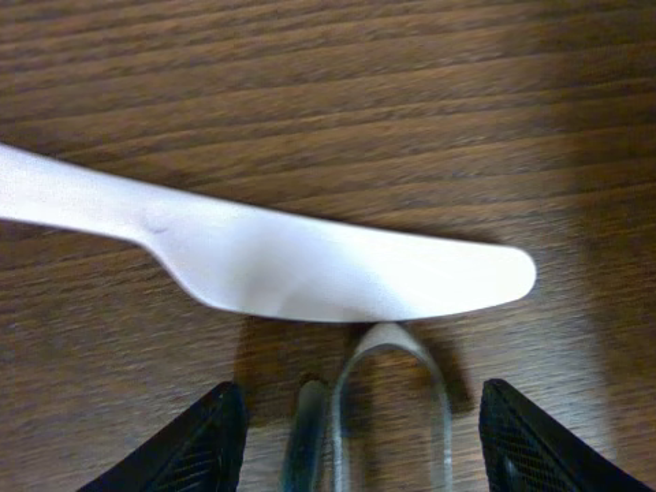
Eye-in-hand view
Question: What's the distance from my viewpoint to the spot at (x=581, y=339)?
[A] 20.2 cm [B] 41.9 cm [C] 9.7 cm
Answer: [C] 9.7 cm

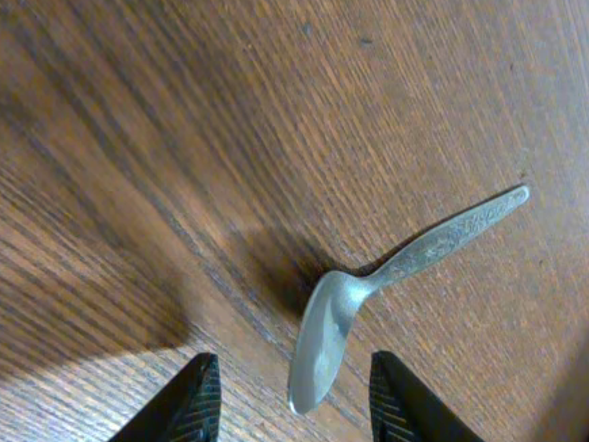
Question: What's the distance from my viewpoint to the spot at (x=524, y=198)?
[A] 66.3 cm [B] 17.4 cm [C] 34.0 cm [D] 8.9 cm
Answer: [B] 17.4 cm

